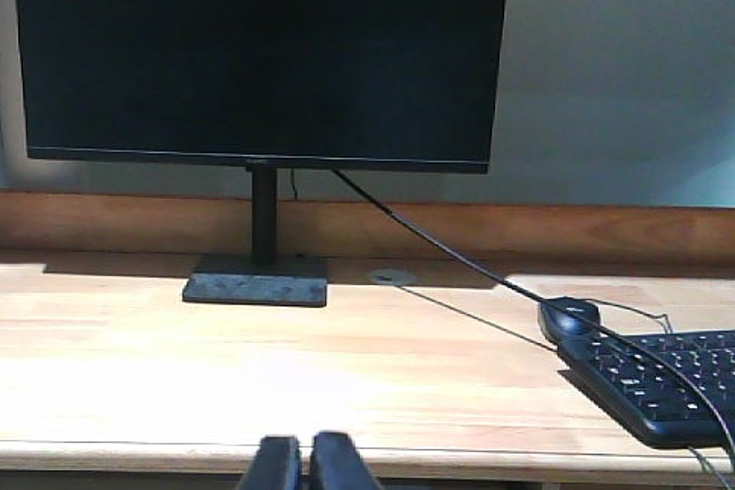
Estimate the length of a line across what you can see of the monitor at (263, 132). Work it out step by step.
Actual size ~ 52.7 cm
Endpoints: (26, 132), (491, 132)
Apparent size = 491 - 26 = 465 px
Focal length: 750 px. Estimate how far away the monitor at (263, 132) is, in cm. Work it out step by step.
Depth = focal length * actual size / apparent size = 750 * 52.7 / 465 = 85.0 cm
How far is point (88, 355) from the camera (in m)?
0.710
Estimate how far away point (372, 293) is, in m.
0.918
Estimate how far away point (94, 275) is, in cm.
93.7
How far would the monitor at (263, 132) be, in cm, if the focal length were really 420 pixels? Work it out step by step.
Depth = focal length * actual size / apparent size = 420 * 52.7 / 465 = 47.6 cm
